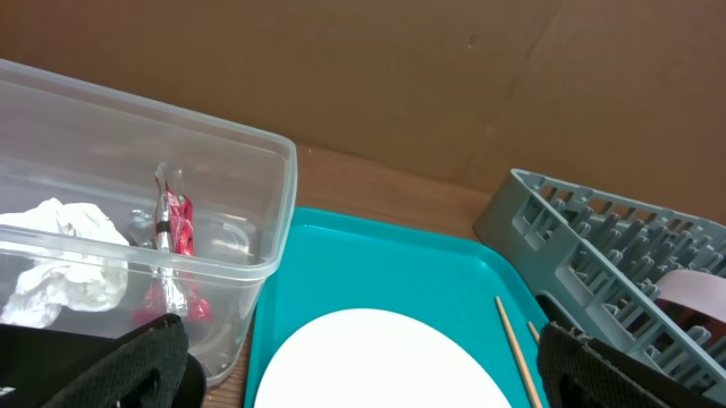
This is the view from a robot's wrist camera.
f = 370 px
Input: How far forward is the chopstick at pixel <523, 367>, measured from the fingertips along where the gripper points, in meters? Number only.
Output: 0.164
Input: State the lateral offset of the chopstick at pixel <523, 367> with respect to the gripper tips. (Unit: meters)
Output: right: 0.146
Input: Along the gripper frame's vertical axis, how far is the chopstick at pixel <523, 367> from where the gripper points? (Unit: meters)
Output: down: 0.208
